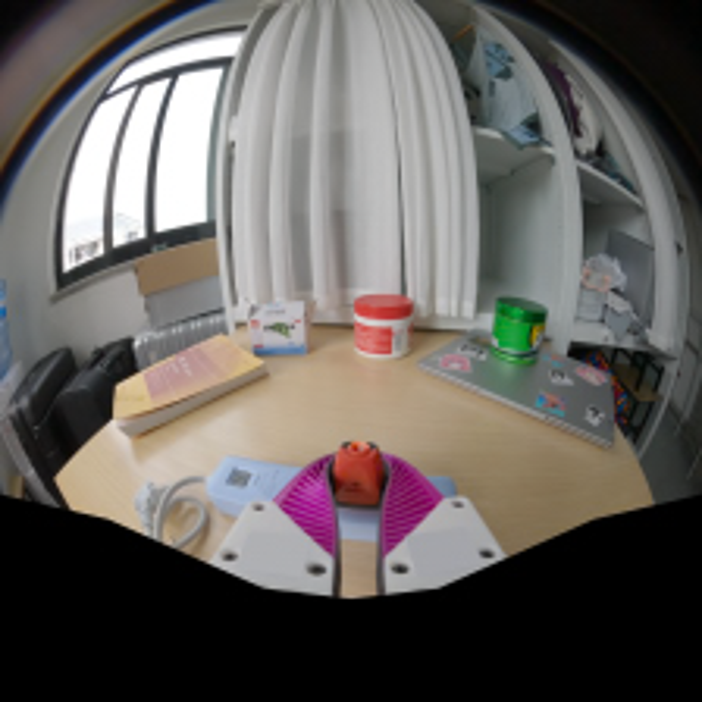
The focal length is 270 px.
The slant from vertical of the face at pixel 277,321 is 9 degrees.
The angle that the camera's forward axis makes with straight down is 66 degrees.
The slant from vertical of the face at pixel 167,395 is 86 degrees.
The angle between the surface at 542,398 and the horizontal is 1 degree.
